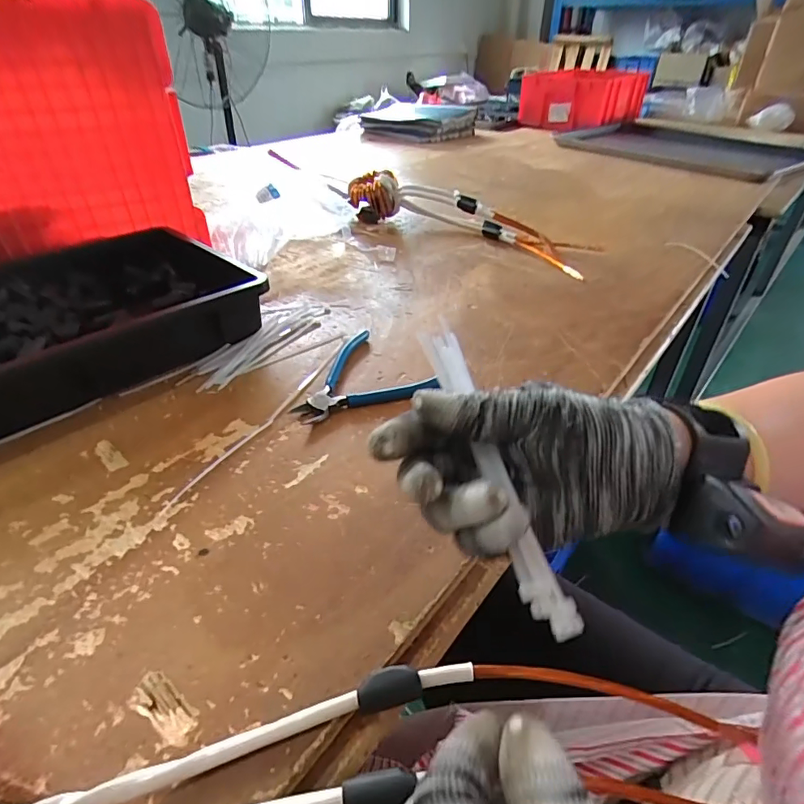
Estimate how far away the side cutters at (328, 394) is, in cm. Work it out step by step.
Opposite edges: (291, 412), (434, 377)
Actual size ≈ 13.7 cm
Apparent size = sqrt((434 - 291)^2 + (412 - 377)^2) = 147 px
Focal length ≈ 480 px
Distance from the camera = focal length * actual size / apparent size = 480 * 13.7 / 147 = 44.7 cm
